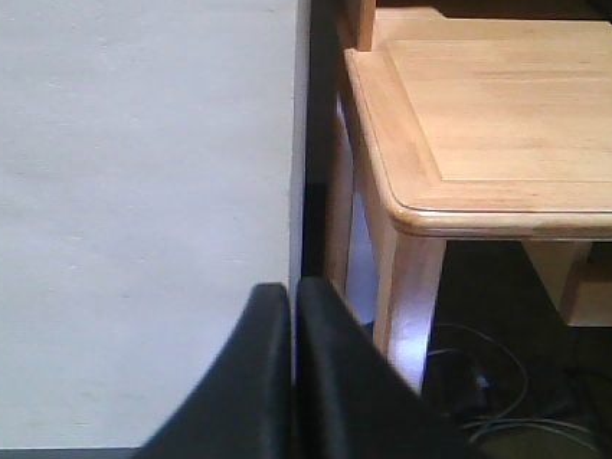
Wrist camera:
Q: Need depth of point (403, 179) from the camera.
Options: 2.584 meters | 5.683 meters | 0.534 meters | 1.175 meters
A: 0.534 meters
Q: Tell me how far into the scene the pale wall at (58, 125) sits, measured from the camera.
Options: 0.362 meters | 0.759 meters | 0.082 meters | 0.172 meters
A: 0.759 meters
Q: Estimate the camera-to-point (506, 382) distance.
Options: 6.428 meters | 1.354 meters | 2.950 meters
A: 1.354 meters
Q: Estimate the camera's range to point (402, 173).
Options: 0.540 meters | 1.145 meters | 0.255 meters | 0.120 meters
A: 0.540 meters
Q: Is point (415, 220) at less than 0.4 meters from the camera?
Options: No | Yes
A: No
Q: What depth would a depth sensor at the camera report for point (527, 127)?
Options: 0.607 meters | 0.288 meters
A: 0.607 meters
